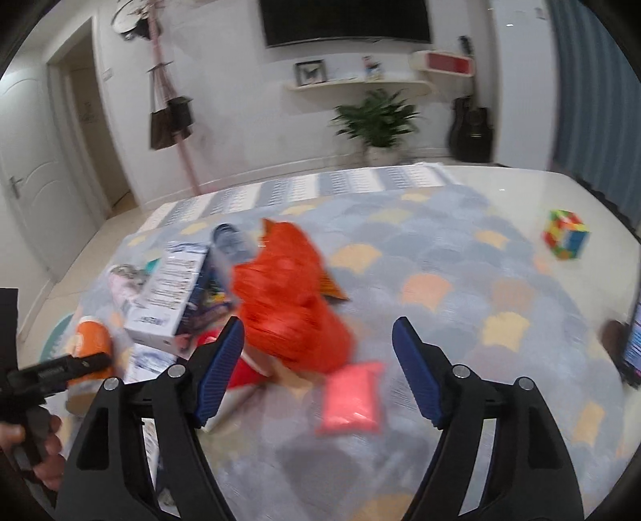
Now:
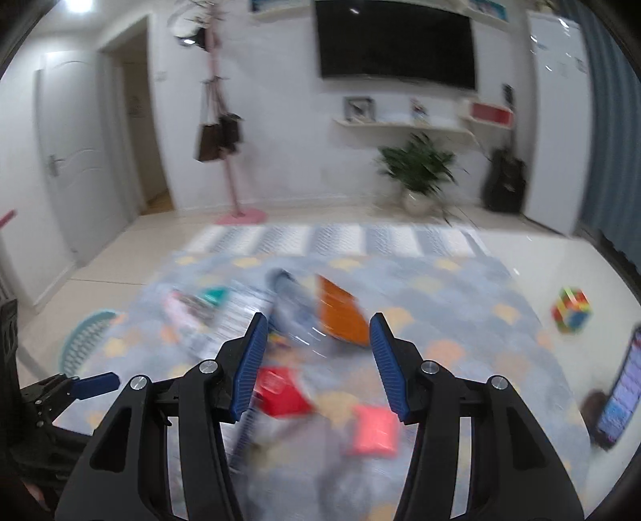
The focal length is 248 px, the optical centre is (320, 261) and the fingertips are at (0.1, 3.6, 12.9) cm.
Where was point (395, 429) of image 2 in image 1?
[376, 394]
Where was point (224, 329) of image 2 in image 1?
[157, 293]
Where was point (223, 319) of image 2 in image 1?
[158, 283]
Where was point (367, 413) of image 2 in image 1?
[338, 378]
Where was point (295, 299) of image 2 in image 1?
[234, 247]
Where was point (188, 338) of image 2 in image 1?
[125, 313]
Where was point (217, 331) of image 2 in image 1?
[150, 297]
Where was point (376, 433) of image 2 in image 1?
[352, 401]
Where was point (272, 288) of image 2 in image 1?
[211, 241]
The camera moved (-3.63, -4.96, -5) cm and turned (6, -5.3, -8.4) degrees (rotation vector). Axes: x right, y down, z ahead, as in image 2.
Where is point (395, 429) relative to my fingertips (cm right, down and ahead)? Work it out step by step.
In image 1: (376, 394)
Lens distortion: too large to triangulate
Estimated depth: about 19.2 cm
Right of the camera: about 7.4 cm
Down from the camera: about 16.4 cm
From the fingertips = (right, down, depth) - fingertips = (7.4, 16.4, 19.2) - (0.1, 3.6, 12.9) = (7.3, 12.8, 6.3) cm
Between the fingers? no
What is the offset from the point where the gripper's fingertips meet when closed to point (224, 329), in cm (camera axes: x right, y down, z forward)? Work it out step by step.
In image 1: (157, 293)
Lens distortion: too large to triangulate
Estimated depth: about 26.3 cm
Right of the camera: about -11.0 cm
Down from the camera: about 7.9 cm
From the fingertips = (right, down, depth) - fingertips = (-11.0, 7.9, 26.3) - (0.1, 3.6, 12.9) = (-11.1, 4.3, 13.4) cm
Between the fingers? no
